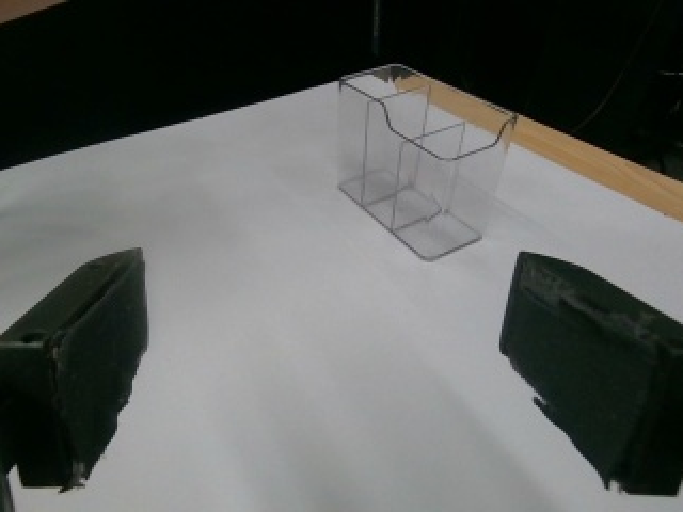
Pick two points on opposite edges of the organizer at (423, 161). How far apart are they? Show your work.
Physical size ≈ 13.1 cm
Edges: (339, 139), (496, 188)
Apparent size = √((496 - 339)² + (188 - 139)²) = 164 px
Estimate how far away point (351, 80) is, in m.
0.37
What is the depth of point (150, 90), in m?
1.22
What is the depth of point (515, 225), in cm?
37.5
